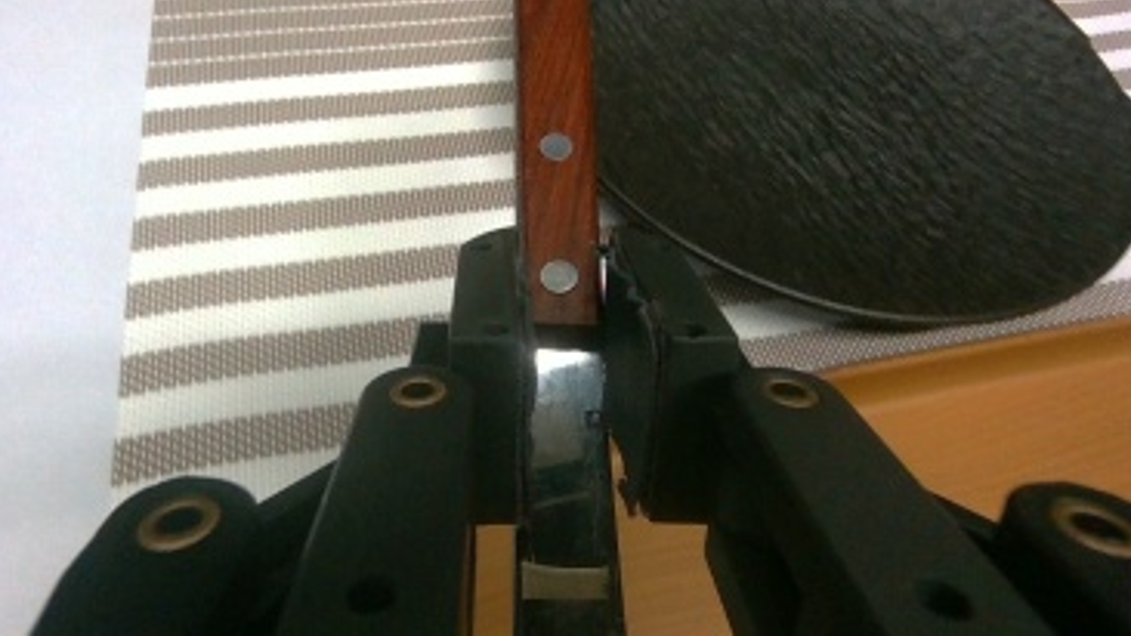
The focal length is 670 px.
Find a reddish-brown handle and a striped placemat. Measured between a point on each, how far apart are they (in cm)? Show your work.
Reddish-brown handle: at (557, 177), depth ≈ 10.5 cm
Striped placemat: at (329, 131), depth ≈ 22.4 cm
Gap in the image plane ≈ 7.3 cm
Depth gap = 22.4 - 10.5 = 11.9 cm
Distance = √(gap in the image plane² + depth gap²) = √(7.3² + 11.9²) = 14.0 cm
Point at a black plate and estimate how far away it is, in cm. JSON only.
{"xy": [866, 121], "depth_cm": 23.3}
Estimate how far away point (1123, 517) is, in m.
0.057
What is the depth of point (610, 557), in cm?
8.5
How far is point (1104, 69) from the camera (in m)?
0.238
